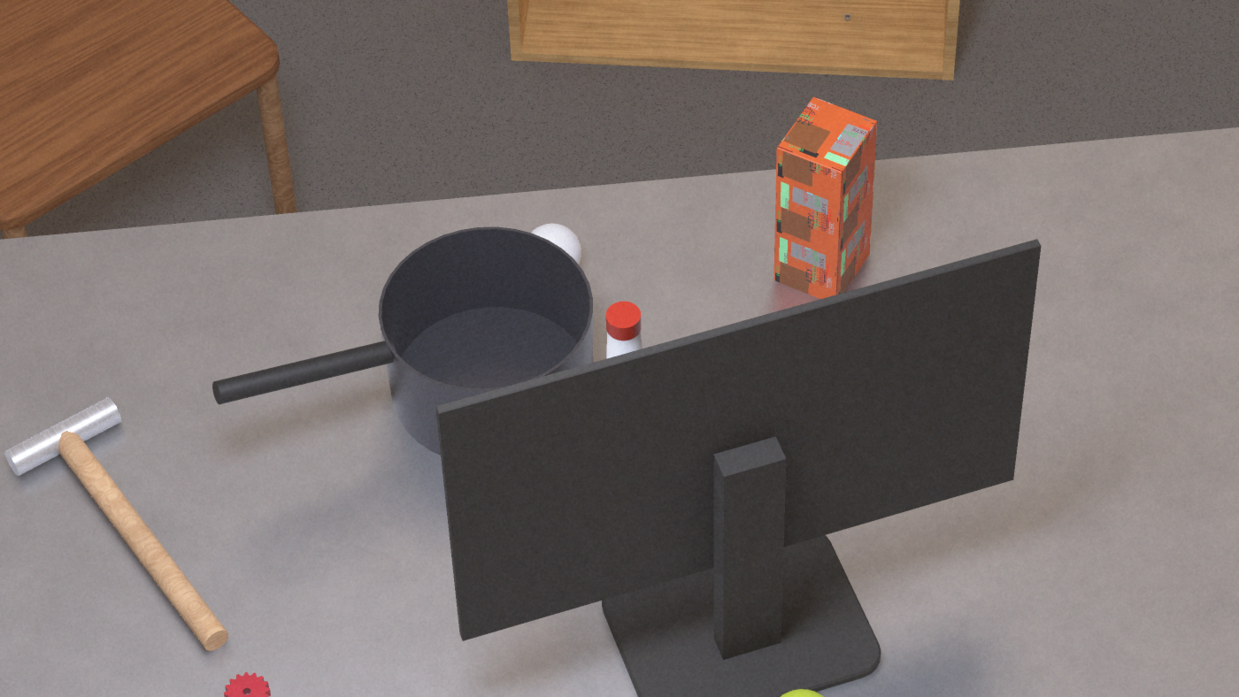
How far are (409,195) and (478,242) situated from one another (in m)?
1.45

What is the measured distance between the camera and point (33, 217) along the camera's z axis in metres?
3.92

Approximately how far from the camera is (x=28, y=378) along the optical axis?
3.13 m

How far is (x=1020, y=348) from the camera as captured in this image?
273.5cm

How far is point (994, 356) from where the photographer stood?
272.9cm

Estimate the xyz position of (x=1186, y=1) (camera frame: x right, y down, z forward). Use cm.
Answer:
(82.6, -50.6, 473.8)

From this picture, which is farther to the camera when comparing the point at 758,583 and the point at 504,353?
the point at 504,353

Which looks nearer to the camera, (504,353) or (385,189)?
(504,353)

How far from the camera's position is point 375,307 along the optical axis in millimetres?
3176

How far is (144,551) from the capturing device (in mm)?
2965

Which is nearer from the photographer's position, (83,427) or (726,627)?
(726,627)

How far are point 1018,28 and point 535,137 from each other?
28.52 inches

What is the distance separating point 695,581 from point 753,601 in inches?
4.71

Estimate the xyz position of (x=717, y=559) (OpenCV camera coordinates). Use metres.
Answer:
(0.084, 0.182, 2.799)

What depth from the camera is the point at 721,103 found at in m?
4.63

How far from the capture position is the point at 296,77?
4680 mm

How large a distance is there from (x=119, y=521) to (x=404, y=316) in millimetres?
339
